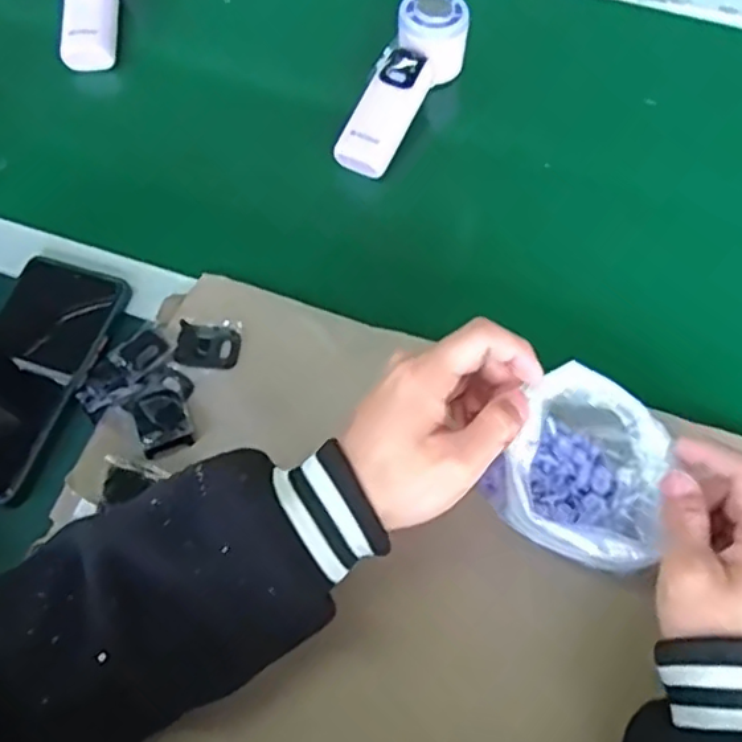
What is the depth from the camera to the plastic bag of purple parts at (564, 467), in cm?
41.1
